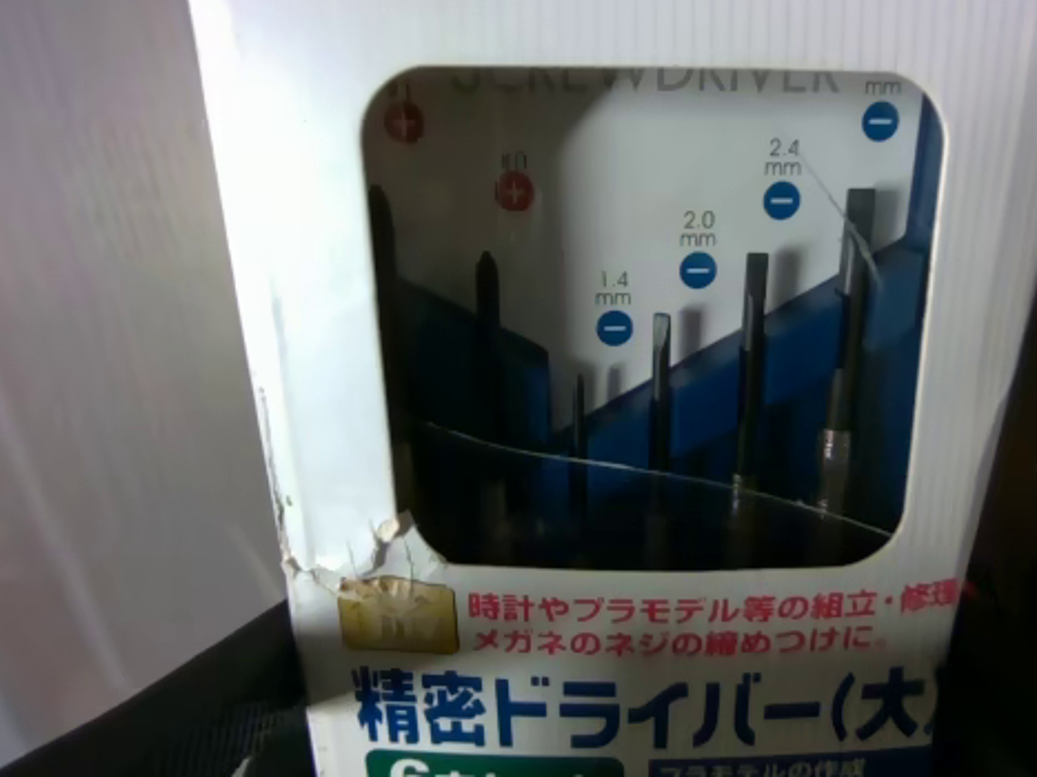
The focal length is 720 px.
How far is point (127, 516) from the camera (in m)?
0.193
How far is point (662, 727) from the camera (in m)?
0.078
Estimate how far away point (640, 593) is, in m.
0.074
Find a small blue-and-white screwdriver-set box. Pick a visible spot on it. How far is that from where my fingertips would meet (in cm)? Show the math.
Where the fingertips would meet: pixel (622, 638), depth ~ 9.5 cm
Small blue-and-white screwdriver-set box: pixel (638, 209), depth ~ 7.4 cm
Forward = object depth - fingertip depth = 7.4 - 9.5 = -2.1 cm
Right of the fingertips ~ 0.2 cm
Down from the fingertips ~ -5.2 cm
Distance = sqrt(forward**2 + right**2 + down**2) = sqrt((-2.1)**2 + 0.2**2 + (-5.2)**2) = 5.6 cm
